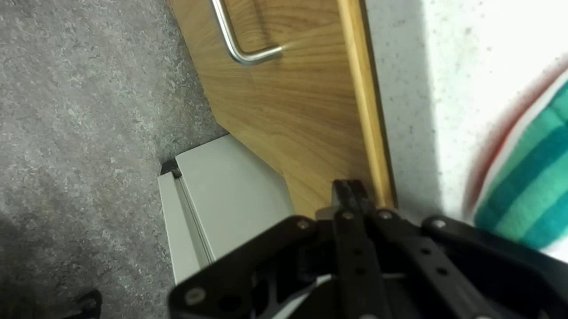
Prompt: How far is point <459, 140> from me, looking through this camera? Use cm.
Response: 12.1

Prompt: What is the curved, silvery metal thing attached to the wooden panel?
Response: A handle

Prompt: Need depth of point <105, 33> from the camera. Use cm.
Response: 79.8

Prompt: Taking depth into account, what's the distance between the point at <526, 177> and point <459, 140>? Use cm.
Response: 2.6

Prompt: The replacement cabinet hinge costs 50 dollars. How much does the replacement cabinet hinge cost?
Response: 50 dollars

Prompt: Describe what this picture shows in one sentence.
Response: A black gripper is held at the edge of a speckled light countertop, beside a wooden cabinet front with a metal handle, with a grey floor below and a green striped item on the counter.

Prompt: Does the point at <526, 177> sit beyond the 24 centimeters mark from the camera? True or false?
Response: false

